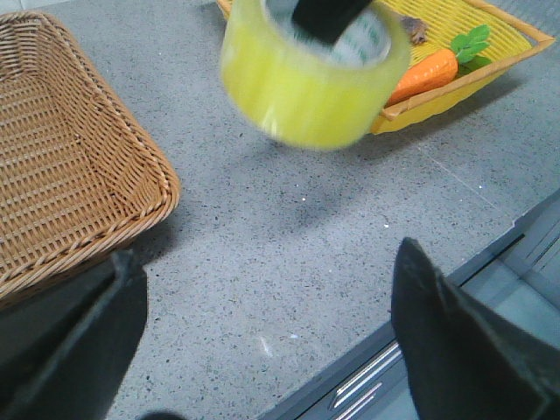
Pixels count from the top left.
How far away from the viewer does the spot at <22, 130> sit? approximately 0.427 m
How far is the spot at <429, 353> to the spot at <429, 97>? approximately 0.350 m
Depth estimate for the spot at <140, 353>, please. approximately 0.304 m
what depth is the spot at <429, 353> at approximately 0.093 m
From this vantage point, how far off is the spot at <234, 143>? approximately 0.457 m
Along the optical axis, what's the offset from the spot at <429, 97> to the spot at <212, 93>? approximately 0.111 m
